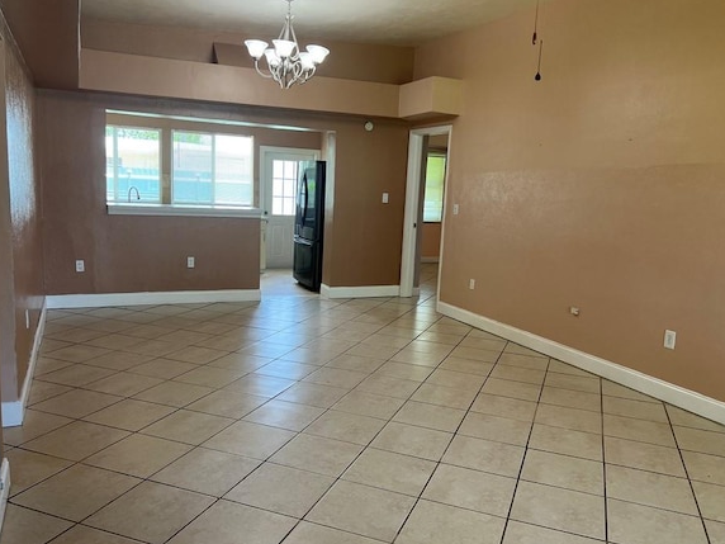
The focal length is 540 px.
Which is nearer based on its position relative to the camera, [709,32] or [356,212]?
[709,32]

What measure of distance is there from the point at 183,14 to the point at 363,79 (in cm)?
206

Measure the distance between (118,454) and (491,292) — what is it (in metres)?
3.74

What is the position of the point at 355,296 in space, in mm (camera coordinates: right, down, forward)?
(-88, 297, 6645)

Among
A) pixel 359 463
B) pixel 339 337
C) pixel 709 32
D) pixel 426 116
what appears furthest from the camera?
pixel 426 116

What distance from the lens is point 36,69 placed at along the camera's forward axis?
3.87 meters

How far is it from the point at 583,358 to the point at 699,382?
904mm

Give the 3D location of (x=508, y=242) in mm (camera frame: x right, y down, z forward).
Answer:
(1354, -269, 5042)

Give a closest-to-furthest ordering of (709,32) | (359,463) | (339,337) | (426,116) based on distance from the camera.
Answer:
(359,463) < (709,32) < (339,337) < (426,116)

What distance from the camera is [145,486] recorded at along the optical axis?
226 centimetres

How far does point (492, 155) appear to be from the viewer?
5234 millimetres

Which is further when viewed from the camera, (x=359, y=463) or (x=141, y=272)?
(x=141, y=272)

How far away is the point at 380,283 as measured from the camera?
267 inches

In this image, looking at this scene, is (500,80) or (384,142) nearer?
(500,80)

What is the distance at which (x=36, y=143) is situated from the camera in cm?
460

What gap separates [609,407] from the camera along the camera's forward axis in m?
3.46

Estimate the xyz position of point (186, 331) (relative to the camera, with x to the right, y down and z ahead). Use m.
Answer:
(-1.56, 0.53, 4.75)

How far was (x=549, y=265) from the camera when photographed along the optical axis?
15.0ft

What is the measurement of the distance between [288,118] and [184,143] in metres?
2.54

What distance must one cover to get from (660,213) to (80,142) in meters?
5.04

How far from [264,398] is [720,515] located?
235 cm

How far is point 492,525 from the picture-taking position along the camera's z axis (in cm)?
214

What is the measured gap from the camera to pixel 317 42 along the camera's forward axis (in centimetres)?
600
